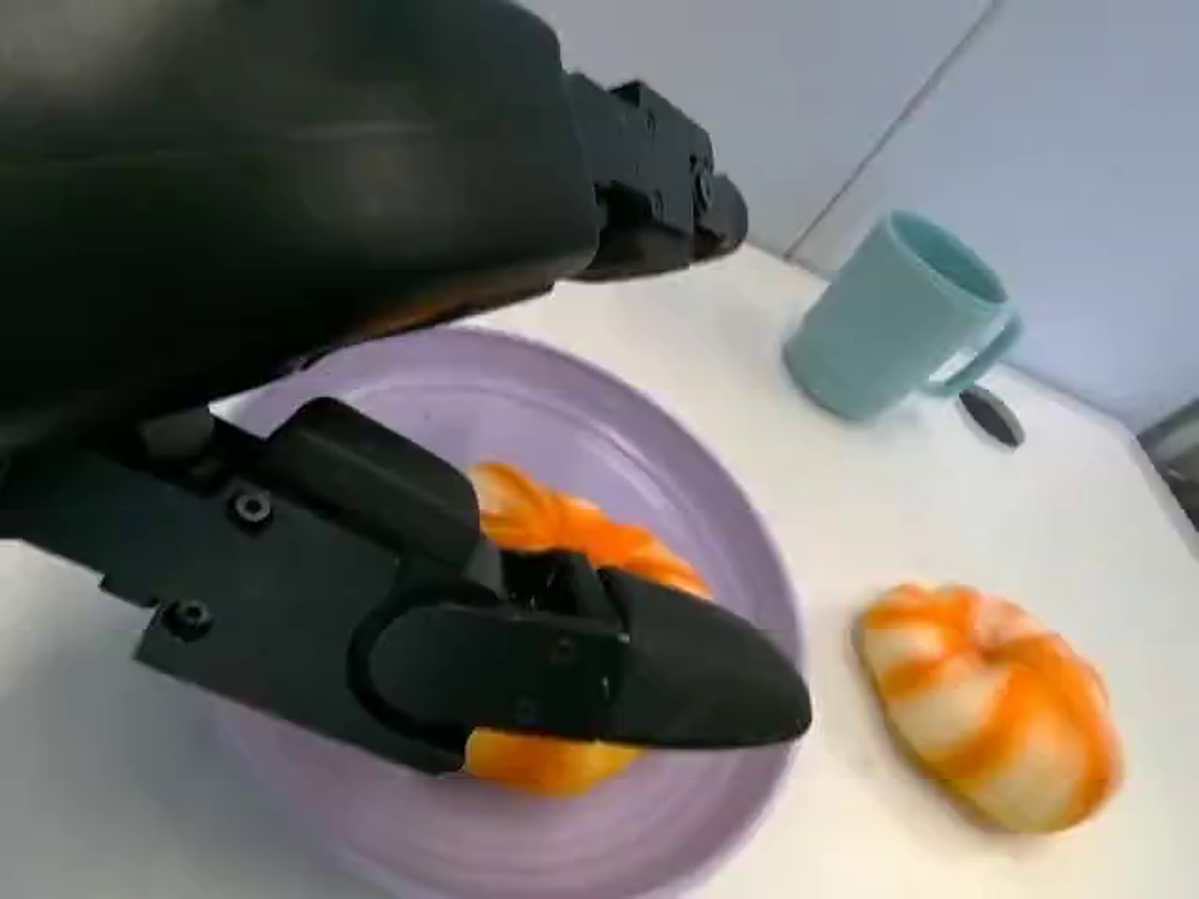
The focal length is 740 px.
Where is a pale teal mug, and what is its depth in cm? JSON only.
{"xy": [913, 298], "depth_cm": 35.0}
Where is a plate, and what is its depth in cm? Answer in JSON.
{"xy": [473, 394], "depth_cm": 28.8}
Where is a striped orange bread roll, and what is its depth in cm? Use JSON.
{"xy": [984, 692], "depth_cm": 26.6}
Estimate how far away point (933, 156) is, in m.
0.445
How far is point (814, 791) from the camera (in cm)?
25.2
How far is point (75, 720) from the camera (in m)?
0.170
